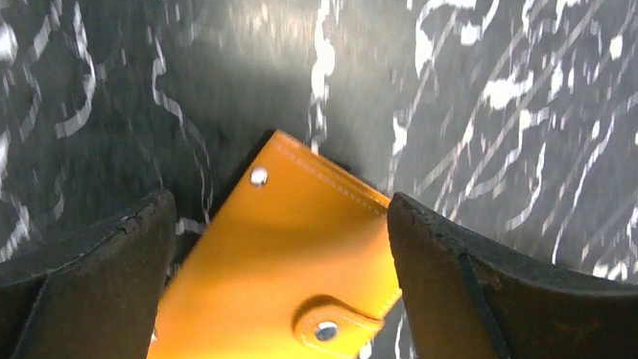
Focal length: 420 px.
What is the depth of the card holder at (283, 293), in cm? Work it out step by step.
Physical size ≈ 7.7 cm
Edge pixels: (198, 242), (360, 348)
Size in the image = √((360 - 198)² + (348 - 242)²) = 194 px
Distance from the camera = focal length × physical size / size in the image = 420 × 7.7 / 194 = 16.7 cm
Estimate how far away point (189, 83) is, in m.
0.14
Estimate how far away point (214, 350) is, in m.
0.15
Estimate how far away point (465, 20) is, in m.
0.15
